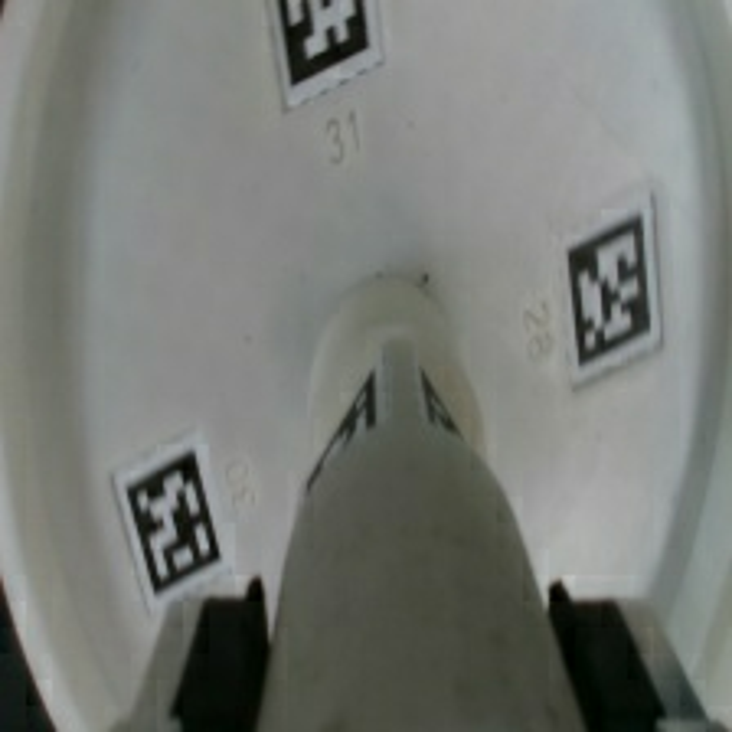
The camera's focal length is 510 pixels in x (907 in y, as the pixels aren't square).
- From the point at (119,109), how far is the point at (468,609)? Report lengths in inches. Just the number.
= 4.4
- What's nearer the camera in this picture, the point at (468,609) or the point at (279,351)?
= point at (468,609)
- In this photo, does the point at (547,93) lie less than 10 inches from the point the shot was taken from?
= Yes.
- Give the depth of the point at (89,217) relative to the camera. Report lengths in inches. Just the number.
= 5.1
